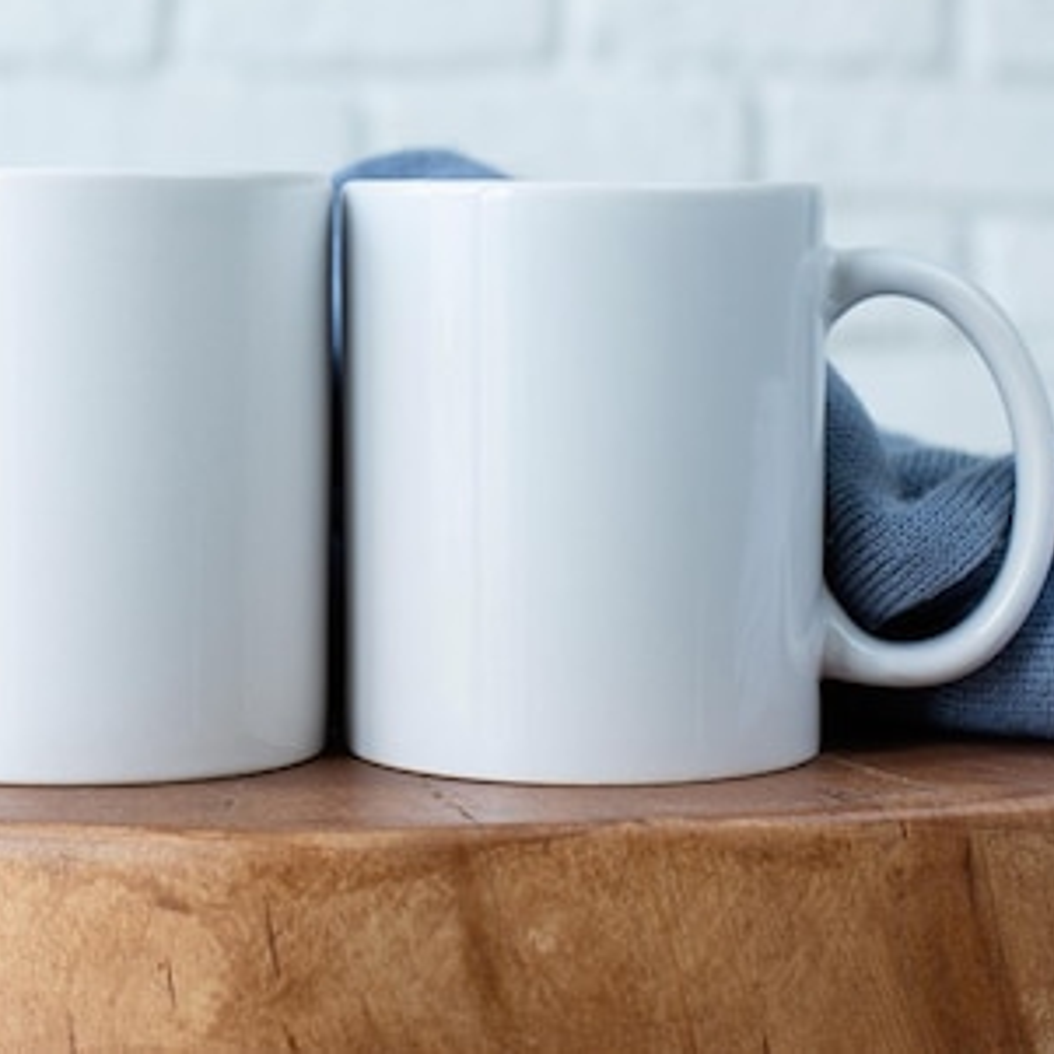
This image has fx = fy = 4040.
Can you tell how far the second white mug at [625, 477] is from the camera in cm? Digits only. 68.2
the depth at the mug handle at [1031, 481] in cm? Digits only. 70.7
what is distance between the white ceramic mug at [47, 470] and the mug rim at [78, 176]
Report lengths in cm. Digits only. 5.0
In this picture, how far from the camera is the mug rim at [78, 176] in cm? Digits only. 67.4
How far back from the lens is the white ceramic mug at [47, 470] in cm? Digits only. 67.9
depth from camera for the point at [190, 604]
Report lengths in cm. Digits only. 68.4
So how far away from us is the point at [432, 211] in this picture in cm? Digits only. 68.7
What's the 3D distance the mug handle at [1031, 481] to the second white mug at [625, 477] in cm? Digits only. 7.7
